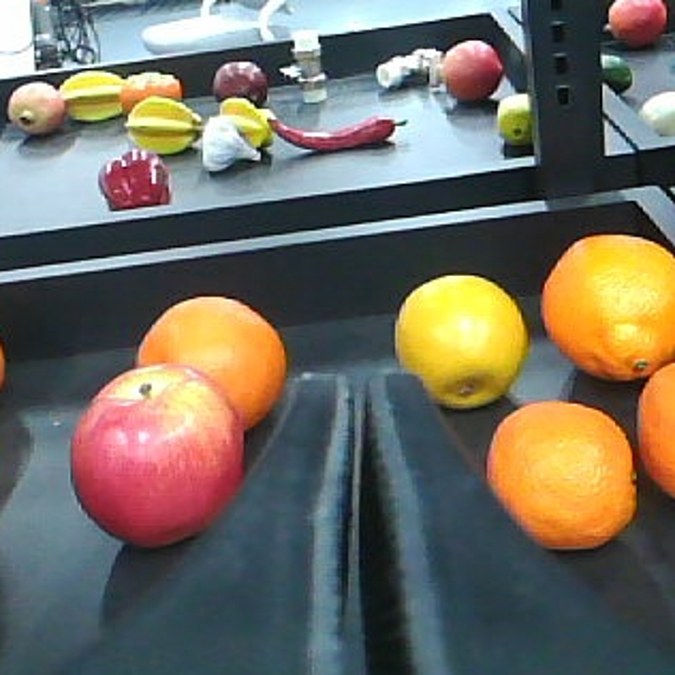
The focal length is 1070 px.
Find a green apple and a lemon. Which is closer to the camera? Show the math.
Green apple: at (509, 116), depth ≈ 116.0 cm
Lemon: at (462, 334), depth ≈ 65.4 cm
Comparison: 65.4 < 116.0
Closer to the camera: lemon
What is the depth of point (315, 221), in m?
0.92
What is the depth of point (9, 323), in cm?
83.0
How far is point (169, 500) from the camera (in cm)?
56.4
